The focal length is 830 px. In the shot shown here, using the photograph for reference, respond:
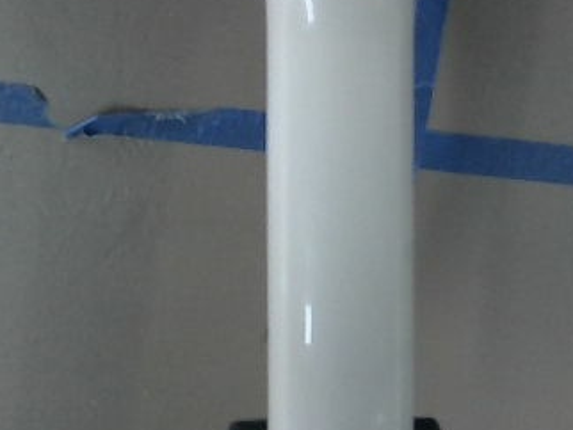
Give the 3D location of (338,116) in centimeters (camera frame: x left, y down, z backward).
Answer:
(-0.8, -1.5, -12.1)

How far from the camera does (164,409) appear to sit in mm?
224

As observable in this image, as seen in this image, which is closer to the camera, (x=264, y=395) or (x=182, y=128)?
(x=182, y=128)

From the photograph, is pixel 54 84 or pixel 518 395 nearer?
pixel 54 84

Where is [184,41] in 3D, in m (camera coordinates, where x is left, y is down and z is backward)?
(0.023, -0.039, -0.185)

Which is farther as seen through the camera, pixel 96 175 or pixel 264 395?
pixel 264 395

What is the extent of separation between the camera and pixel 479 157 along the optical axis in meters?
0.197

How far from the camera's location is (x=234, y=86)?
190 millimetres

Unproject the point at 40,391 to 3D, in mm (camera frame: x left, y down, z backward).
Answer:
(66, 47, -221)

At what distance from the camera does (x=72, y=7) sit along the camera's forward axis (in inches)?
7.17

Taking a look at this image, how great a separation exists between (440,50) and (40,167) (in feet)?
0.322

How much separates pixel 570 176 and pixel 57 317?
0.132 metres

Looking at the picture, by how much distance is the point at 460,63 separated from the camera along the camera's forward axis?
0.616 ft

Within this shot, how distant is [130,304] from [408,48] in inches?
4.55

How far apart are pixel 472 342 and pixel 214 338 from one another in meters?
0.067

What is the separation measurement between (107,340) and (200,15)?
88mm

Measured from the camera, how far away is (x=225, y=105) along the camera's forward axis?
0.191 m

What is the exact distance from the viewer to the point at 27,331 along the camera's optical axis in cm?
21.4

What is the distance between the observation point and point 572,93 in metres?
0.191

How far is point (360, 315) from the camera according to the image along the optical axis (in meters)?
0.126

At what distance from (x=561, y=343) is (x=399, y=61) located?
0.123 m
